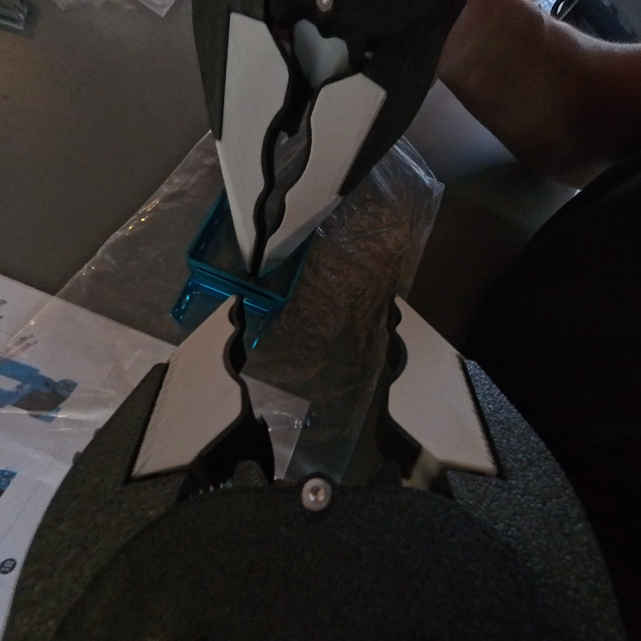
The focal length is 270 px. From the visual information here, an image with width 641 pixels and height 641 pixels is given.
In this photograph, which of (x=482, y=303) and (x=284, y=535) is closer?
(x=284, y=535)

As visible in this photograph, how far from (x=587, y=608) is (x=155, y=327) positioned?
169 millimetres

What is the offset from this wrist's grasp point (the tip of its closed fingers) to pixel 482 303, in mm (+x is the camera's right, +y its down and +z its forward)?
(135, 1, 72)

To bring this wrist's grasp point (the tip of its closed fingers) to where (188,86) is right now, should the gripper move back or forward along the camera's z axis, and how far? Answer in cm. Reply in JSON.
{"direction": "forward", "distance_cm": 3.1}

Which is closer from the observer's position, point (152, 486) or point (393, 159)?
point (152, 486)

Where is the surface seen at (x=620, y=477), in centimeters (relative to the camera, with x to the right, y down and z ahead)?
(13.5, 7.1, 12.2)

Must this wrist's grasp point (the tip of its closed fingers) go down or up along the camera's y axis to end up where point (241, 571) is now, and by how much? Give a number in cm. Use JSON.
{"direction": "down", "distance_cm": 5.4}

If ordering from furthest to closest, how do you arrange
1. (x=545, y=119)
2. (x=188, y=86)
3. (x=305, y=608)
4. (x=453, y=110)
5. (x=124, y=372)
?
(x=453, y=110)
(x=545, y=119)
(x=188, y=86)
(x=124, y=372)
(x=305, y=608)

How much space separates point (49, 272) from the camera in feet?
0.438

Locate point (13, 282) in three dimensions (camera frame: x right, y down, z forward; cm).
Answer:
(-14.6, -1.8, 12.8)

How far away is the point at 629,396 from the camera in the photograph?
0.127 metres

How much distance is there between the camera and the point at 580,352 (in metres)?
0.150

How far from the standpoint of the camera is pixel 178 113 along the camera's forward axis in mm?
176

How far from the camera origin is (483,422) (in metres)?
0.069

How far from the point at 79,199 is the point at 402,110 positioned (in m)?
0.168

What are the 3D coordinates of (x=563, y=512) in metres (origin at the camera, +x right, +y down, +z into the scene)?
(0.048, 0.038, 0.053)

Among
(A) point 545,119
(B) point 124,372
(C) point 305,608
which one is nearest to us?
(C) point 305,608

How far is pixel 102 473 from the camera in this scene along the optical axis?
58mm

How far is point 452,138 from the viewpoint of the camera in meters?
0.266

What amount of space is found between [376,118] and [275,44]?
0.045 metres

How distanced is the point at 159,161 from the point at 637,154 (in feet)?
1.052

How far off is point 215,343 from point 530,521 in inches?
3.74

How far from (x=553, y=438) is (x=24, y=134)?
0.329m

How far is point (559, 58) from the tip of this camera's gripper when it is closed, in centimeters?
24.8

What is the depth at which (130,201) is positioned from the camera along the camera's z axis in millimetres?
154

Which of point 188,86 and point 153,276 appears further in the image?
point 188,86

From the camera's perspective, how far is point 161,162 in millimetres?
165
